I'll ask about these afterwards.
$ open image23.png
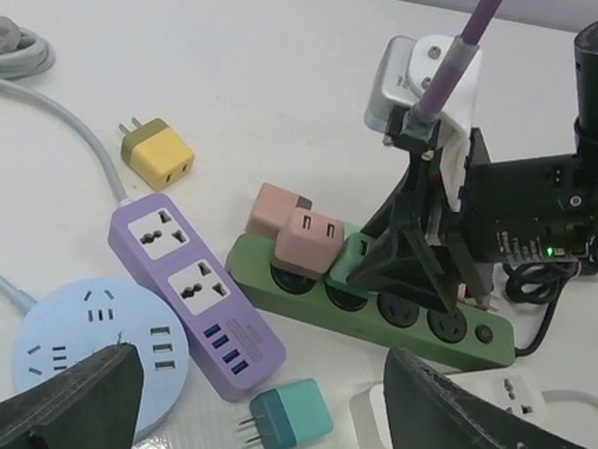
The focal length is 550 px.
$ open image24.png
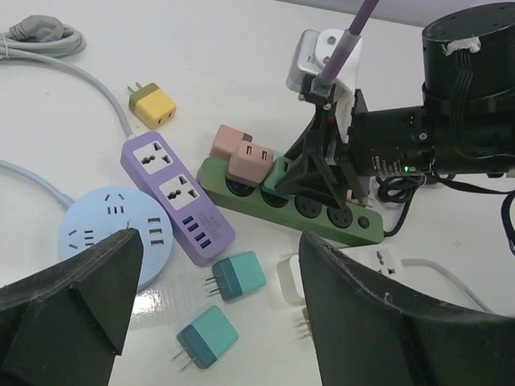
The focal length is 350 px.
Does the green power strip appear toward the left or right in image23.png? Right
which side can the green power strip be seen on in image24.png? Right
